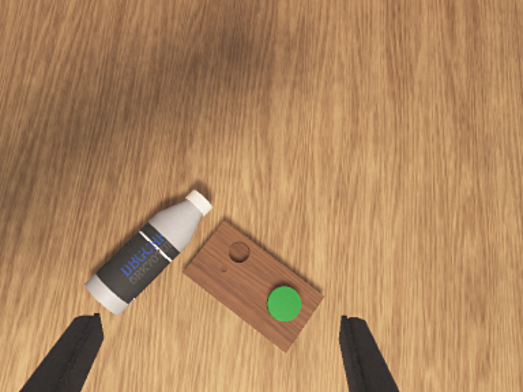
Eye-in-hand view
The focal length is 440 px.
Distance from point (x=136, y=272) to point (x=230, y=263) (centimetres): 10.2 centimeters
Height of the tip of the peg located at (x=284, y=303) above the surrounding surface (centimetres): 1.3 centimeters
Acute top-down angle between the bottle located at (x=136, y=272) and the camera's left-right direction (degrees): 48 degrees
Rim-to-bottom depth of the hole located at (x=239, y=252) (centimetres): 1.1 centimeters
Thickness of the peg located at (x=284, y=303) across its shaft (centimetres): 3.7 centimeters
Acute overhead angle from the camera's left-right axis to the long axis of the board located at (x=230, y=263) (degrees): 37 degrees
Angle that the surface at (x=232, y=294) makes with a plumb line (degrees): 90 degrees
